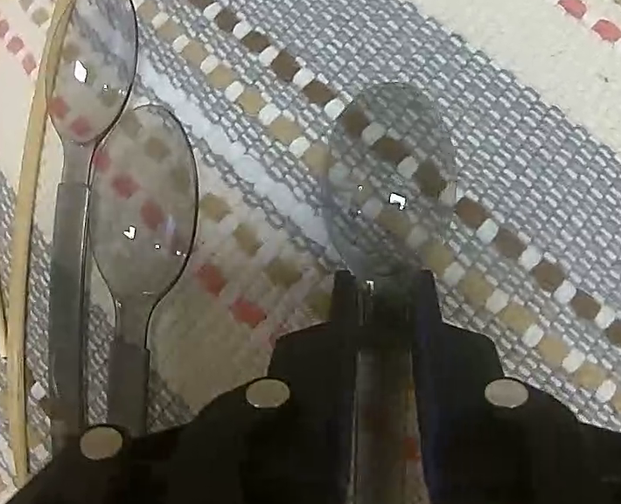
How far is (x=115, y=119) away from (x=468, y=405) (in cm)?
13.0

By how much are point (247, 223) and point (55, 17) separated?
0.107 metres

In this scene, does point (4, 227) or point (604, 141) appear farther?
point (4, 227)

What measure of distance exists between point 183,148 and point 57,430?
0.313 ft

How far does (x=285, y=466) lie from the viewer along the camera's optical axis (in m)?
0.072

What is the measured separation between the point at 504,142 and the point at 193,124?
0.087 m

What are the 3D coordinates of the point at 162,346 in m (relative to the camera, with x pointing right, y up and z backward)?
(-0.041, -0.027, -0.145)

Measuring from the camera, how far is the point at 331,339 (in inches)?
3.83

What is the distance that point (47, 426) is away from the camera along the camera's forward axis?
0.493 ft

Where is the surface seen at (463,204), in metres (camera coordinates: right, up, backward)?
(0.039, 0.012, -0.134)

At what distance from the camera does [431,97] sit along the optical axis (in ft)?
0.454

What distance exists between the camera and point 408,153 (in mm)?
138

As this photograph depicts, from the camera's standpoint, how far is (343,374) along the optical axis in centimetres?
8.8

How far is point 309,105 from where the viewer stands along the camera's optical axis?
144 millimetres

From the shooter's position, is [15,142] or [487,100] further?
[15,142]

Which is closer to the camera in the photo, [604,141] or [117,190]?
[604,141]

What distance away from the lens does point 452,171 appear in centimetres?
13.5

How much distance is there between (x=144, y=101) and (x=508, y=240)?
0.112 metres

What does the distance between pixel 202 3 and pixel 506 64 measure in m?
0.095

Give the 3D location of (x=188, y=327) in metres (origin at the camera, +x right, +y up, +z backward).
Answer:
(-0.033, -0.021, -0.144)

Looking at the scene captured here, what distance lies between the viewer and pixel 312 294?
13.9 centimetres
